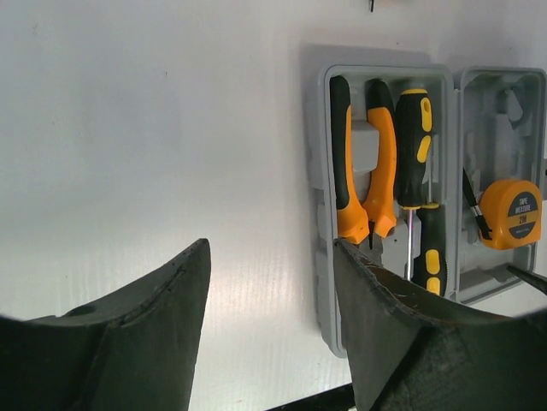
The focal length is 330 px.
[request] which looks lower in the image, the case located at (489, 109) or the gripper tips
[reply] the gripper tips
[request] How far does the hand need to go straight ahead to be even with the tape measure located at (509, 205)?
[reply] about 92 millimetres
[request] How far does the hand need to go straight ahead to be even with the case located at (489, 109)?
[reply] about 173 millimetres
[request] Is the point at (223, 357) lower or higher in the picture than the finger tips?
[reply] lower
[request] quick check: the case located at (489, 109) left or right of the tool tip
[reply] right
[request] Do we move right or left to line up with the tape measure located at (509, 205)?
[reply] right
